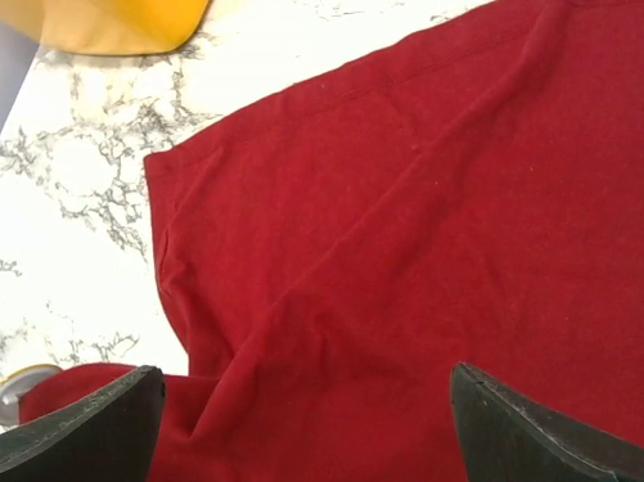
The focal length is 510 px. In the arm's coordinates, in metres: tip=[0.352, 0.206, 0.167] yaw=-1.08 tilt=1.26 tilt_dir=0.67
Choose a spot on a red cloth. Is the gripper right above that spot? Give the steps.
Red cloth: at (496, 193)
Where the gripper would land: (445, 426)
Gap right in the picture ≈ 0.044 m
Gap up in the picture ≈ 0.126 m
Picture right, in the arm's axes = (cos(yaw), sin(yaw)) = (cos(-1.08), sin(-1.08)) = (0.471, -0.882)
Picture up, in the arm's axes = (-sin(yaw), cos(yaw)) = (0.882, 0.471)
Move = gap right × picture right + gap up × picture up = 0.044 × (0.471, -0.882) + 0.126 × (0.882, 0.471) = (0.132, 0.021) m
Target = tip + move = (0.352, 0.206) + (0.132, 0.021) = (0.484, 0.227) m
Length of the move = √(0.132² + 0.021²) = 0.134 m
Lined up (within 0.02 m)? 0.134 ≥ 0.02, so no
